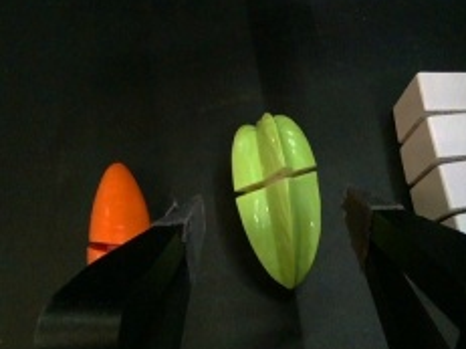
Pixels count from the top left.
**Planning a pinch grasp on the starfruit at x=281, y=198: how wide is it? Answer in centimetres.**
4.6 centimetres

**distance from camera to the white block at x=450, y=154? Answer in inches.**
7.1 inches

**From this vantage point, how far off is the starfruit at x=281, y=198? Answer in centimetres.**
16.8 centimetres

